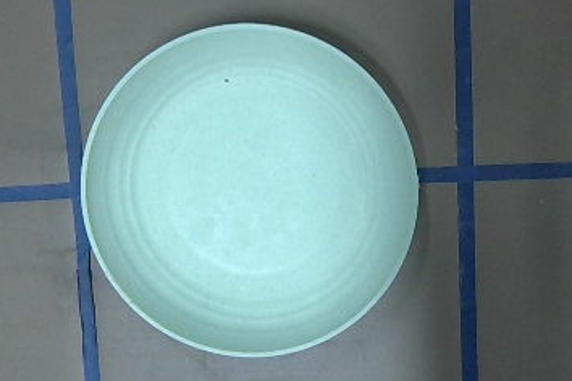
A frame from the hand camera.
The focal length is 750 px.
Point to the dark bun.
The camera can't see the dark bun from here.
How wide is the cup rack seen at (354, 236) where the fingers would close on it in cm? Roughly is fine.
I can't spot any cup rack.
